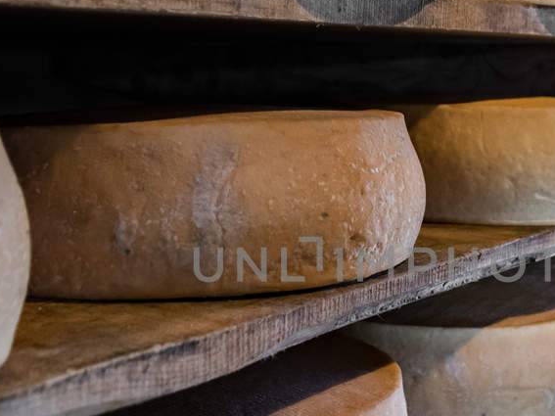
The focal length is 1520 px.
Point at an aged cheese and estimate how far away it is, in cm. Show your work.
Location: (218, 204)
Edge pixels: (30, 209), (425, 191)
Apparent span = √((425 − 30)² + (209 − 191)²) = 395 px
Real span ≈ 31.0 cm
Depth = focal length × real span ÷ apparent span = 1520 × 31.0 ÷ 395 = 119.3 cm
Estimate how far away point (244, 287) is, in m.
1.204
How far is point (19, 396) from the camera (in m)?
0.962
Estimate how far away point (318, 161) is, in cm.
123.9
